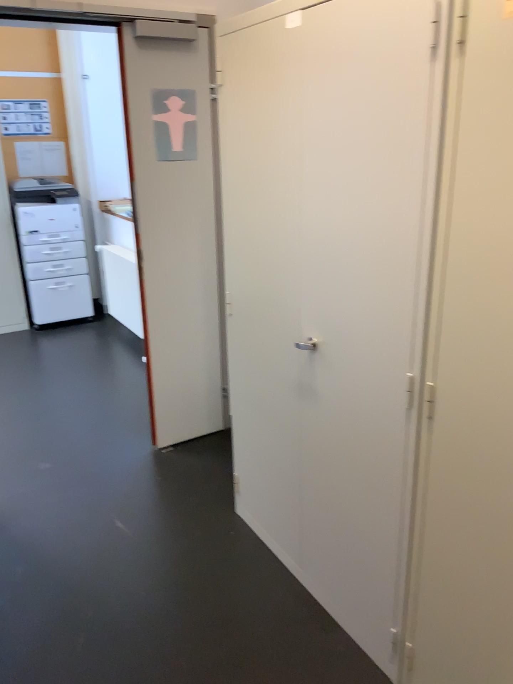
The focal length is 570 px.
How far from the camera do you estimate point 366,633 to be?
174cm

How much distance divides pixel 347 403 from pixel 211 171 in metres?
1.56

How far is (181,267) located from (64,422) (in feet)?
4.00

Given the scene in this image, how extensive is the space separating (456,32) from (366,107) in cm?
28

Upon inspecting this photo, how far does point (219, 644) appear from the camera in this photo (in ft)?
6.01

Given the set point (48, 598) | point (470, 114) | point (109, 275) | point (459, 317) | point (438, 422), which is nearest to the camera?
point (470, 114)

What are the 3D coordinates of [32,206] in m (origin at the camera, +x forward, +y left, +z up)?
(4.77, 1.87, 1.08)

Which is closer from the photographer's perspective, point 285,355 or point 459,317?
point 459,317

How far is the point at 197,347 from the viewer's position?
3002 mm

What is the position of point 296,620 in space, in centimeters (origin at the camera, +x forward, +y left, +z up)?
(191, -14, -96)

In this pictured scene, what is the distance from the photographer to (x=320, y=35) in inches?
55.7

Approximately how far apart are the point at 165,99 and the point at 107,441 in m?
1.76

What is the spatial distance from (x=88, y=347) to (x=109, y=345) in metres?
0.16

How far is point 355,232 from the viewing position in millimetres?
1448

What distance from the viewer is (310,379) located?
1.75 meters

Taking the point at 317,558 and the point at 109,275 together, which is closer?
the point at 317,558

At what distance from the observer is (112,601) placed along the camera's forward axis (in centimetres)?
201

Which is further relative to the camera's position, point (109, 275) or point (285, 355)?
point (109, 275)

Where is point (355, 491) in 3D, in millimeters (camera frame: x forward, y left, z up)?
(1664, -292, -459)

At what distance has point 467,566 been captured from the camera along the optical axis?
4.36 ft

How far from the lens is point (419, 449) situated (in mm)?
1398

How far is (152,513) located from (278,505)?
67cm

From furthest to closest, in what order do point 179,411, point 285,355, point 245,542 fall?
point 179,411
point 245,542
point 285,355
